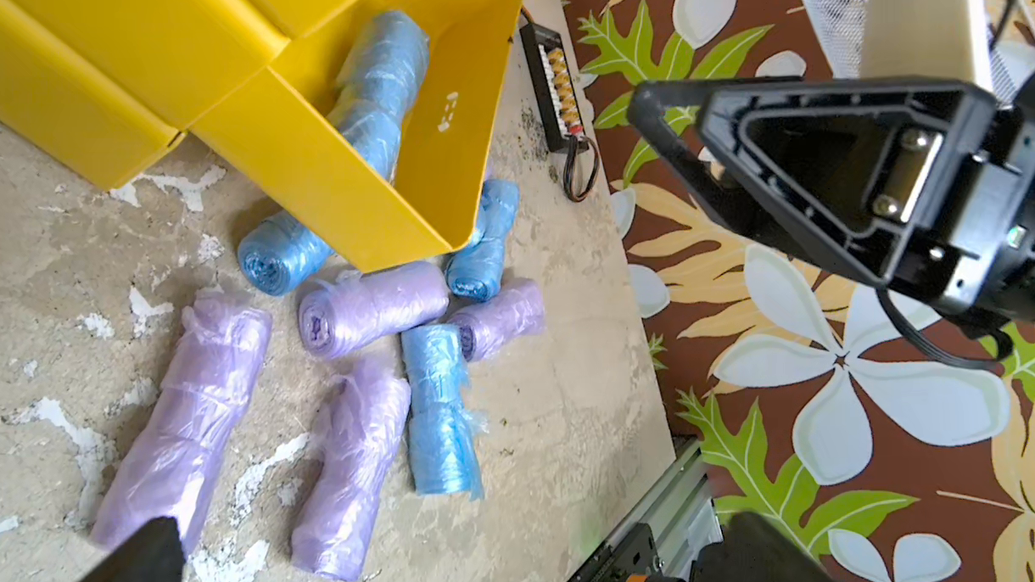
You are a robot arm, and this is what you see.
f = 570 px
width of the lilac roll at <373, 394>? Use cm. Something like 3.4 cm.
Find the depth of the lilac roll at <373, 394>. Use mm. Looks like 321 mm.
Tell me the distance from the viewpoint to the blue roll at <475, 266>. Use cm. About 42.8 cm from the camera.
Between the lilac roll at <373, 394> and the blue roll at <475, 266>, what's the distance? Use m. About 0.137 m.
